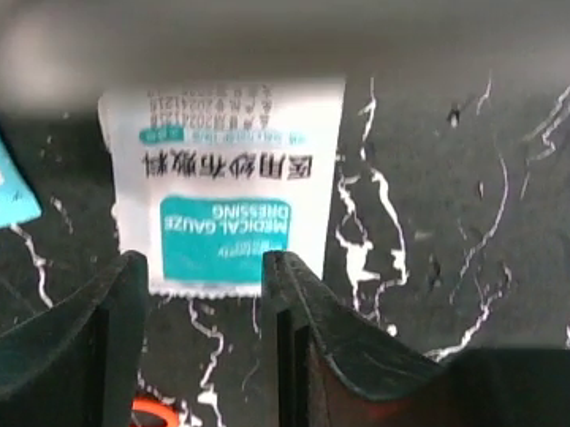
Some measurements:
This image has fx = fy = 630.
Compared with the fingertips, the gauze dressing packet located at <224, 168> sits off to the side by 0.5 centimeters right.
Along the tool axis, the gauze dressing packet located at <224, 168> sits beyond the tool tip by 2.6 centimeters.
